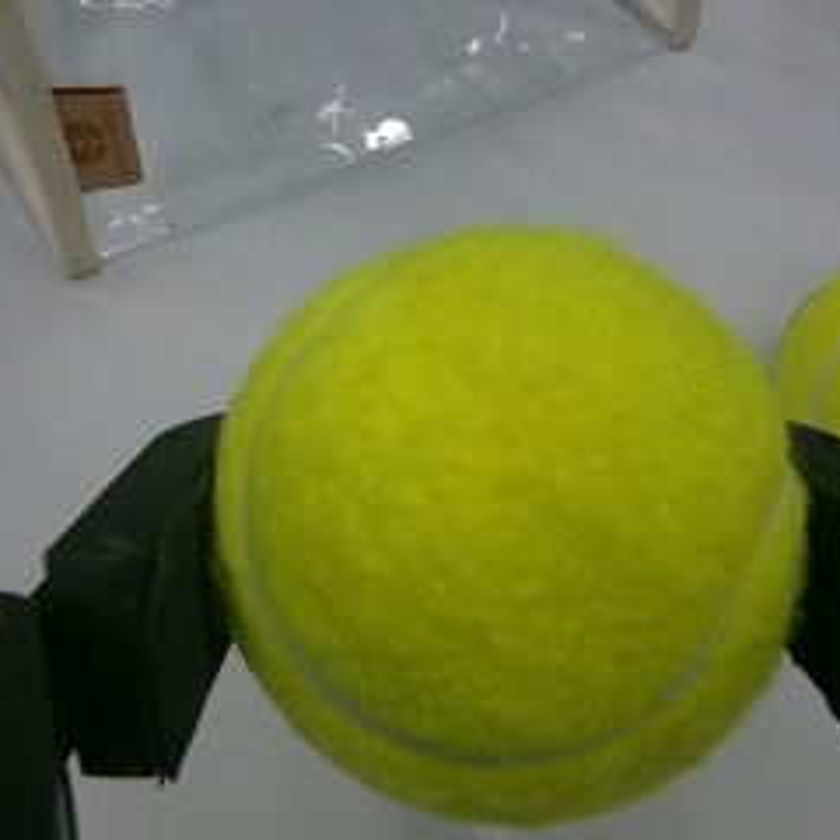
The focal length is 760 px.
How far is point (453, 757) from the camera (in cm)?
6.8
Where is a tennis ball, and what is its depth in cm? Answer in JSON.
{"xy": [509, 495], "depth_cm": 6.6}
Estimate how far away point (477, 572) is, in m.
0.07
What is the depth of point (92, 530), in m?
0.07
